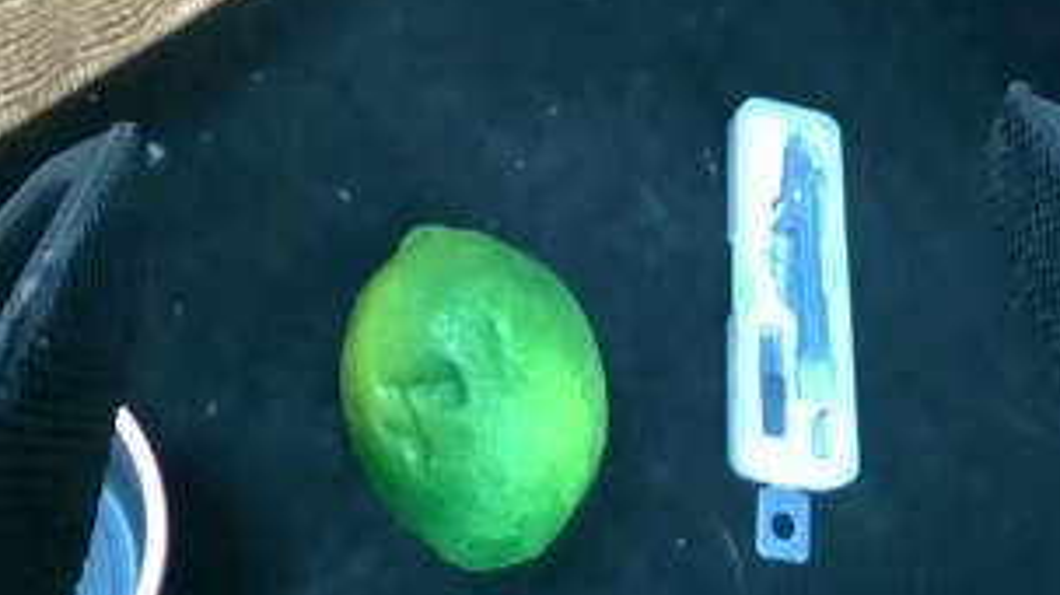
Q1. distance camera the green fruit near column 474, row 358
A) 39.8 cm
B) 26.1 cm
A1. B)

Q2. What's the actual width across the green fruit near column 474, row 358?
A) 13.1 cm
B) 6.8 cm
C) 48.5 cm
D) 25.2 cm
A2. B)

